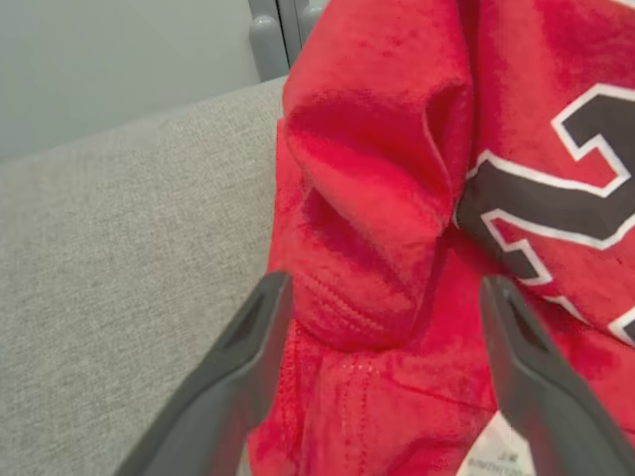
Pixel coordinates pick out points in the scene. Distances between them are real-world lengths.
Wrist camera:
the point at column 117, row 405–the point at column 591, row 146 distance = 17 cm
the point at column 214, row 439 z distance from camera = 7 cm
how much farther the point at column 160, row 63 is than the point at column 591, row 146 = 46 cm
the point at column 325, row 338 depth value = 14 cm
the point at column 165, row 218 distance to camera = 21 cm
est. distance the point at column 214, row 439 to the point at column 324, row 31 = 11 cm
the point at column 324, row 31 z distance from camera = 13 cm
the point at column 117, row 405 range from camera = 16 cm
